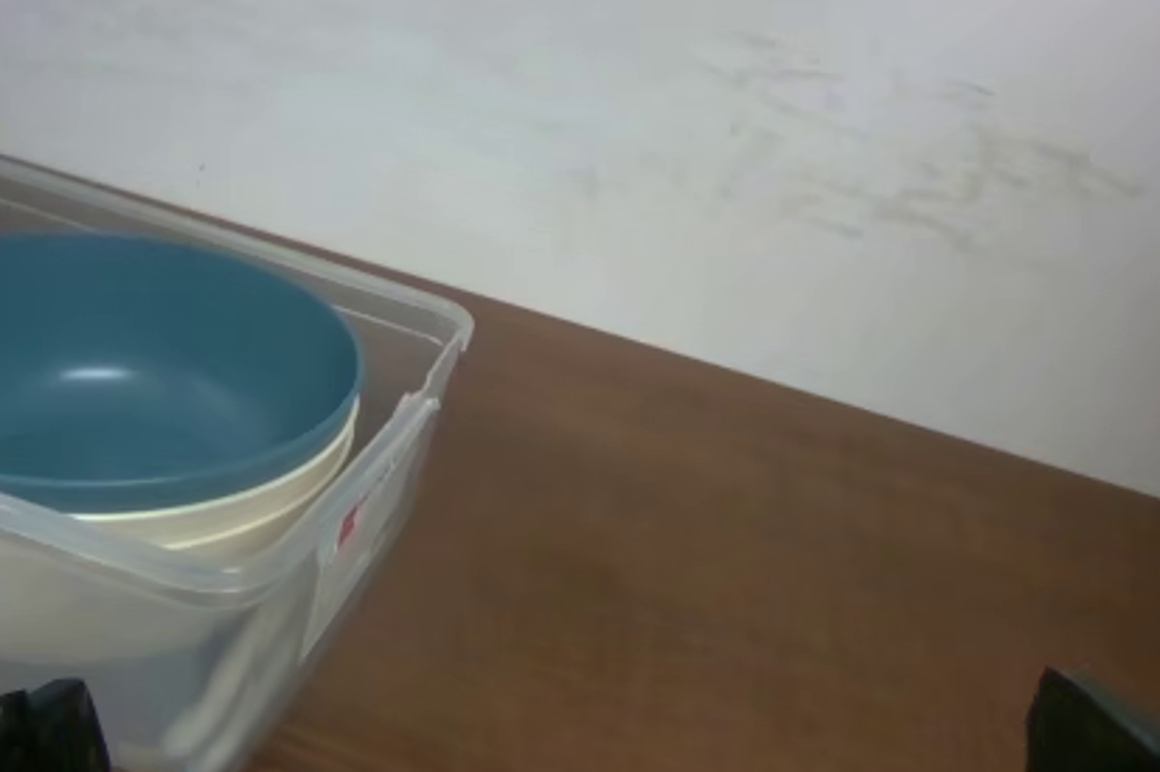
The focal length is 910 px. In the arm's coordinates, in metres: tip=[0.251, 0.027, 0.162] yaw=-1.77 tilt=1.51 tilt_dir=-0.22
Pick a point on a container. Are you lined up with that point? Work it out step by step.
Container: pixel (234, 621)
Where the gripper would land, going straight down: below the picture
Gap right in the picture ≈ -0.057 m
Gap up in the picture ≈ 0.107 m
Picture right, in the arm's axes = (cos(yaw), sin(yaw)) = (cos(-1.77), sin(-1.77)) = (-0.198, -0.980)
Picture up, in the arm's axes = (-sin(yaw), cos(yaw)) = (0.980, -0.198)
Move = gap right * picture right + gap up * picture up = -0.057 * (-0.198, -0.980) + 0.107 * (0.980, -0.198) = (0.116, 0.035) m
Goal = tip + move = (0.251, 0.027) + (0.116, 0.035) = (0.367, 0.062) m
Distance to move = sqrt(0.116^2 + 0.035^2) = 0.121 m
Lined up (within 0.02 m)? 0.121 >= 0.02, so no
